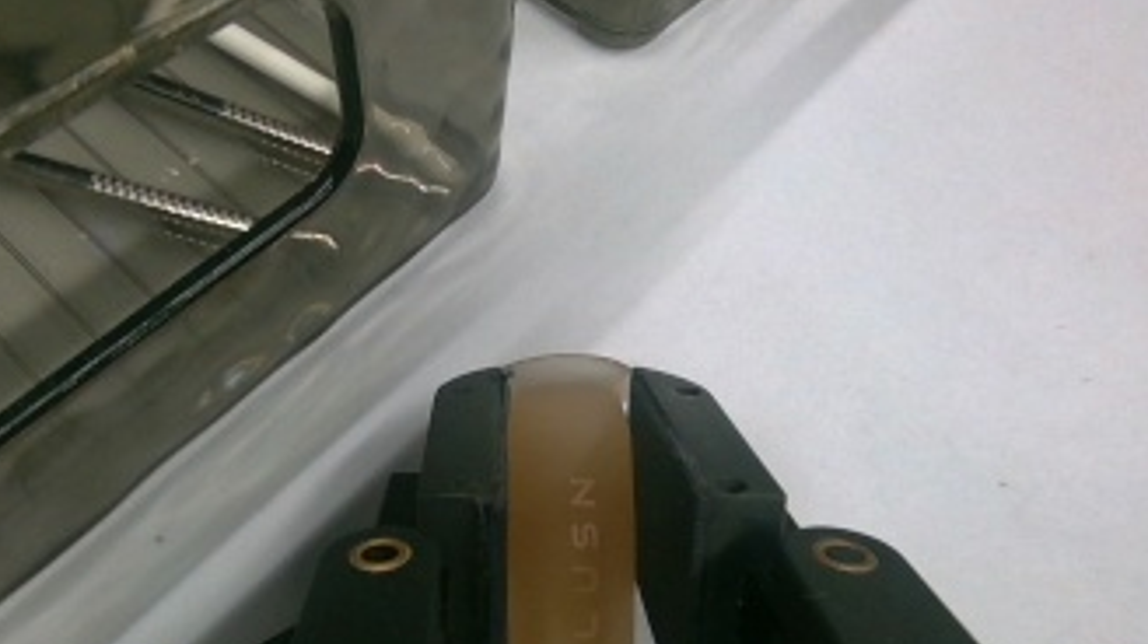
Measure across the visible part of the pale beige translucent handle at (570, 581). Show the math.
Actual size ≈ 1.3 cm
Edges: (509, 581), (631, 581)
Apparent size = 631 − 509 = 122 px
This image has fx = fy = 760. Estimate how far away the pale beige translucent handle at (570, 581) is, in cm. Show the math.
Distance from the camera = focal length × actual size ÷ apparent size = 760 × 1.3 ÷ 122 = 8.1 cm
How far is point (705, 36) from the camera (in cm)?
15.4
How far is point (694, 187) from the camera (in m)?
0.14
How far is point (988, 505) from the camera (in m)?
0.12
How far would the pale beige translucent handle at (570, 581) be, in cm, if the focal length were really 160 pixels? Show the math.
Distance from the camera = focal length × actual size ÷ apparent size = 160 × 1.3 ÷ 122 = 1.7 cm
